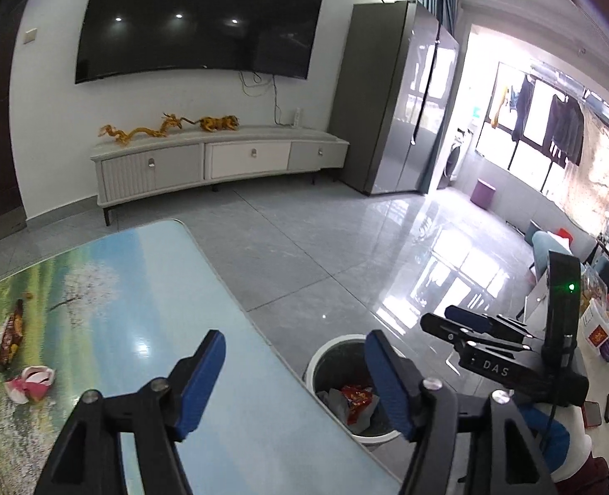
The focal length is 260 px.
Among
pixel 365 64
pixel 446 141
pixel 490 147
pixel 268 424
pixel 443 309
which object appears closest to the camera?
pixel 268 424

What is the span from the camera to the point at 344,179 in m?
2.136

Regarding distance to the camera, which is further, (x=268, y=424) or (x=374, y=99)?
(x=374, y=99)

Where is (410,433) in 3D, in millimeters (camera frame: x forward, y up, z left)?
(57, -56, -33)

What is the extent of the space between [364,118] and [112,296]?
2027 mm

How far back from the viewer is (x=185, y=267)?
32.9 centimetres

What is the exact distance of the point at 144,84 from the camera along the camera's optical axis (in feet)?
3.342

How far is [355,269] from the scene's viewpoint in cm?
120.0

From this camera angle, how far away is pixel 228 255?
3.591ft

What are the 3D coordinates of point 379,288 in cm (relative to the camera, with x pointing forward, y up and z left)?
(111.5, -18.3, -34.4)

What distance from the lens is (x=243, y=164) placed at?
150.7 centimetres

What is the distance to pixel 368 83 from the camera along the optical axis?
1654 millimetres

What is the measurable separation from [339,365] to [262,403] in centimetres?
38.7

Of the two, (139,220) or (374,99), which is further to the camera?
(374,99)

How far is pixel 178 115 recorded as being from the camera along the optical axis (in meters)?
1.277

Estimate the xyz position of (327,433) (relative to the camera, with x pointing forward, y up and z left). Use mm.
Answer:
(188, -170, -23)

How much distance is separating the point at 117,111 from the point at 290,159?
1.198 meters

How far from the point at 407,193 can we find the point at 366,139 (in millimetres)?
847

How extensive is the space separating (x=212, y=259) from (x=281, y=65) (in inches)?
55.29

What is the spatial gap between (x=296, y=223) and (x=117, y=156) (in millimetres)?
1051

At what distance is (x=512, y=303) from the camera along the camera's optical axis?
4.170 feet

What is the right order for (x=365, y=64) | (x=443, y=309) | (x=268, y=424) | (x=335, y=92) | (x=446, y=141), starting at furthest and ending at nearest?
(x=446, y=141)
(x=335, y=92)
(x=365, y=64)
(x=443, y=309)
(x=268, y=424)
